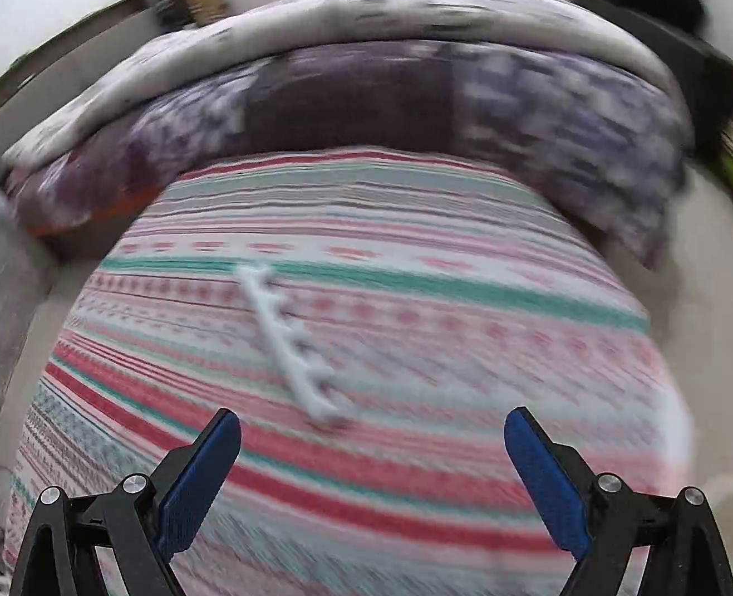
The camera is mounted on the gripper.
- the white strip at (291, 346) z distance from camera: 0.214 meters
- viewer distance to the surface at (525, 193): 0.286 meters
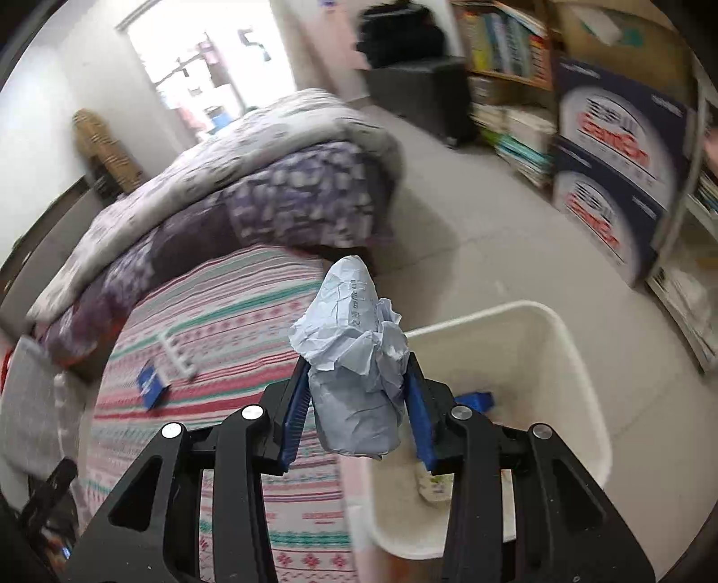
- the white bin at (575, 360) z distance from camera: 0.200 meters
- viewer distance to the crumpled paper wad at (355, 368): 0.094 meters
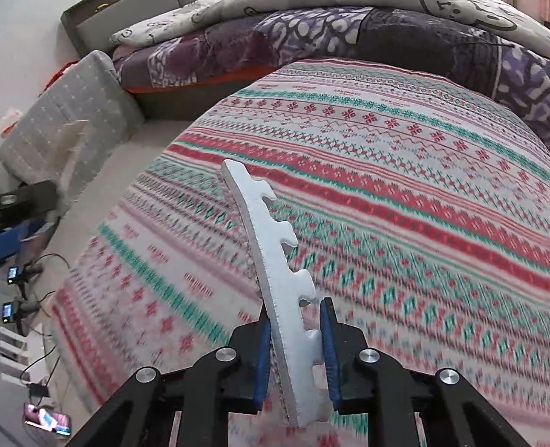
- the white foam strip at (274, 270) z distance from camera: 0.113 meters
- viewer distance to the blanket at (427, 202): 0.214 meters
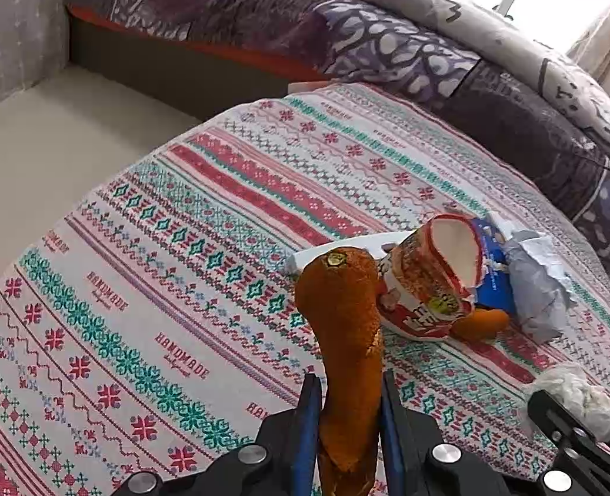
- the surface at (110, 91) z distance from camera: 0.850 meters
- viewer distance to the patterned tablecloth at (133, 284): 0.226 meters
